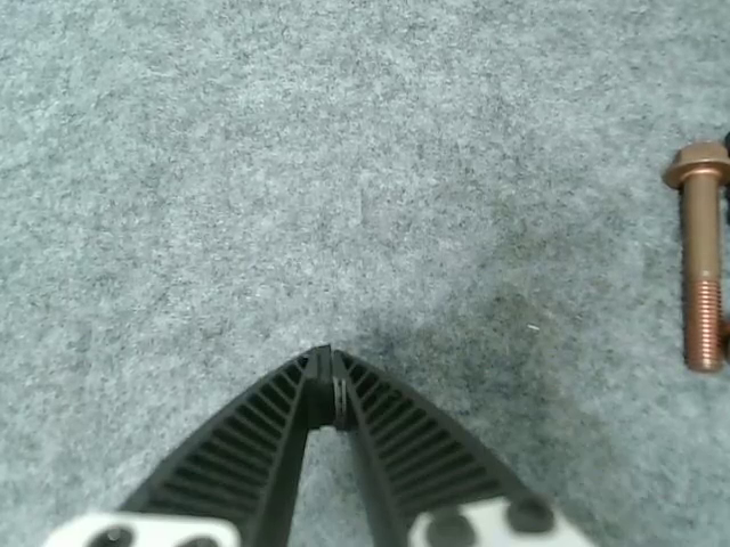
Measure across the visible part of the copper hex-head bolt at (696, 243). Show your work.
Real size ~ 7.6 cm
Edges: (696, 144), (696, 370)
Size in pixels = 370 - 144 = 226 px
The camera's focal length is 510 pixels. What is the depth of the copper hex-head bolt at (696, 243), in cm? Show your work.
Distance = focal length * real size / size in pixels = 510 * 7.6 / 226 = 17.2 cm
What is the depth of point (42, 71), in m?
0.218
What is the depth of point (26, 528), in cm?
15.2
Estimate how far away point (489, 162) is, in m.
0.191
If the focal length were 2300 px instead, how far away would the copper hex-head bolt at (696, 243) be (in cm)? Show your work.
Distance = focal length * real size / size in pixels = 2300 * 7.6 / 226 = 77.3 cm
